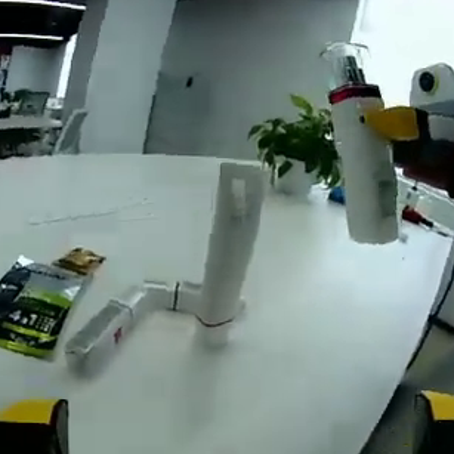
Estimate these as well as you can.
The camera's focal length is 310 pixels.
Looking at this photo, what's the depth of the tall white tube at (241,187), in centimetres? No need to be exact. 25 cm from the camera.
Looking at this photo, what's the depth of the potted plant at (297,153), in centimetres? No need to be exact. 102 cm from the camera.
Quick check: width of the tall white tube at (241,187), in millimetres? Best guess: 39 mm.
